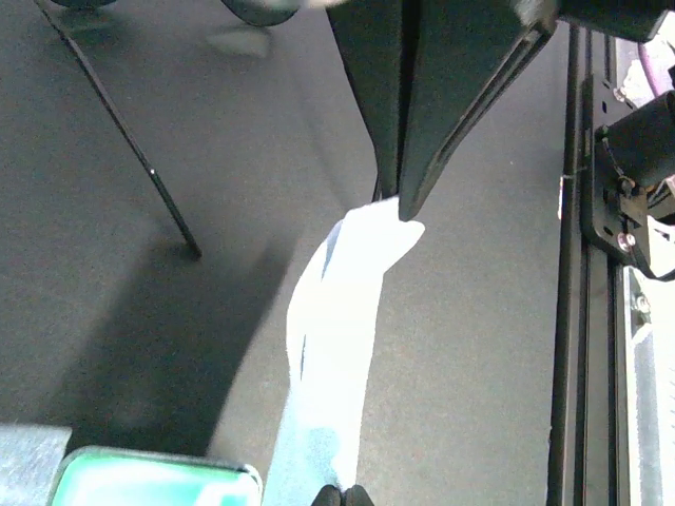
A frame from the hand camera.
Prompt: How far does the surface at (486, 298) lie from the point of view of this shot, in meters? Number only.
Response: 0.276

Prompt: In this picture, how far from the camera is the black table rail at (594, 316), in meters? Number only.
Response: 0.319

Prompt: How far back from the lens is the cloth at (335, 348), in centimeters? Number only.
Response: 12.0

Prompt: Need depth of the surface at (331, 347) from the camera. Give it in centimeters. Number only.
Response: 12.0

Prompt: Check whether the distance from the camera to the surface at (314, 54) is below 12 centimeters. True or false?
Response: False

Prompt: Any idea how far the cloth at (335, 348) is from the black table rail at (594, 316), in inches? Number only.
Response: 10.6

